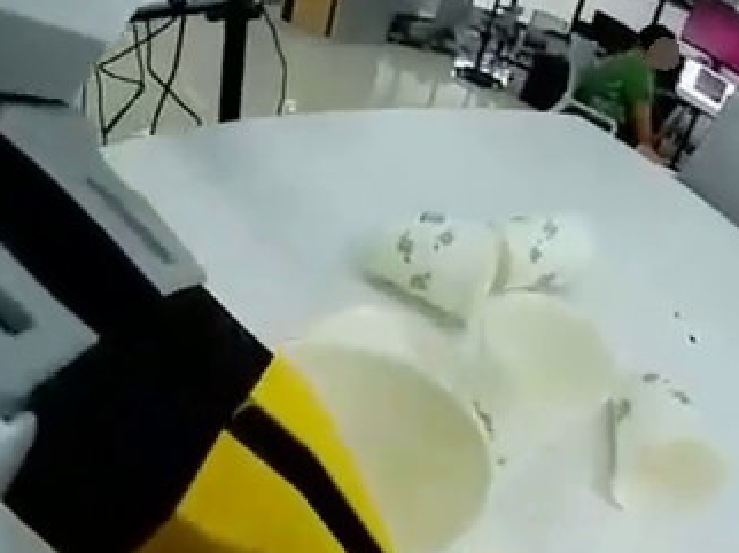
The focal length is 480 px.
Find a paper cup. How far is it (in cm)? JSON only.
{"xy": [432, 255], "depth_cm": 30.2}
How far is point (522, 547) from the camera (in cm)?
22.3
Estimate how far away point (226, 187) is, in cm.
41.4
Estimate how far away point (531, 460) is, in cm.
26.4
